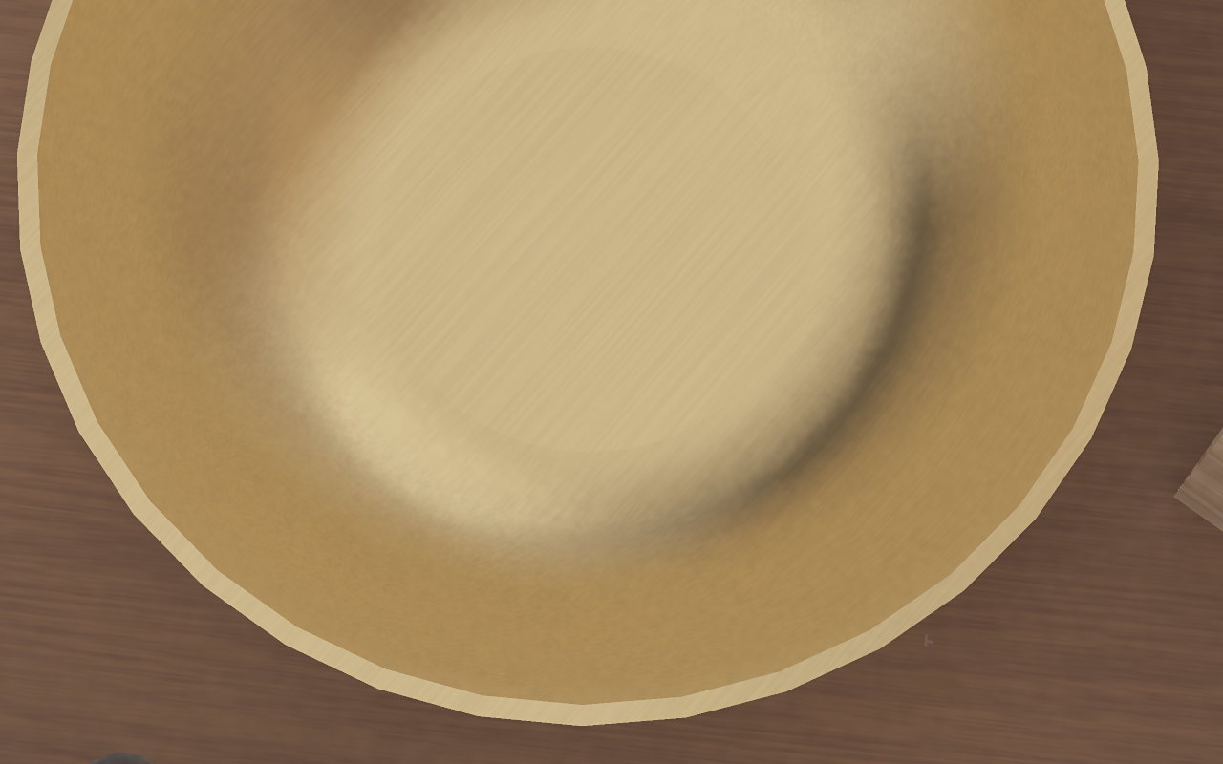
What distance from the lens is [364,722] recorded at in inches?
18.99

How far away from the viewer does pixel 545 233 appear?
498 mm

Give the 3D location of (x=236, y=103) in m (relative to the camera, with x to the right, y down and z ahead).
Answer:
(-0.060, -0.045, 0.492)

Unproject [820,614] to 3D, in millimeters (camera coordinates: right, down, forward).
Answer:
(31, 34, 455)

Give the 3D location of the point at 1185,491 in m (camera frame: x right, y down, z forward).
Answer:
(0.091, 0.017, 0.485)

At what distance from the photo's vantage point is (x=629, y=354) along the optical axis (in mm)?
493

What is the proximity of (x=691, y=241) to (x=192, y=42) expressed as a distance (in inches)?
3.38

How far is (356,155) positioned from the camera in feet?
1.64

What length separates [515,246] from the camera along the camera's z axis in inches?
19.59

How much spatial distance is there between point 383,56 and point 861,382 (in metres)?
0.10

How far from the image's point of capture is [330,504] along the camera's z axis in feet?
1.56

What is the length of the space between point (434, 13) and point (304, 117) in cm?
2.8

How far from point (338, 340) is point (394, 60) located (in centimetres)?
4.8

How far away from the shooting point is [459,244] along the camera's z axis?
19.60 inches

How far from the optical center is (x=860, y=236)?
19.56 inches

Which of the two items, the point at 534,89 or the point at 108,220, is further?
the point at 534,89

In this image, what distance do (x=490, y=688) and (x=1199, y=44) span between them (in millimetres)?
168

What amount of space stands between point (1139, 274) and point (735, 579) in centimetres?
7.7

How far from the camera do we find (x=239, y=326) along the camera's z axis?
48.5 cm
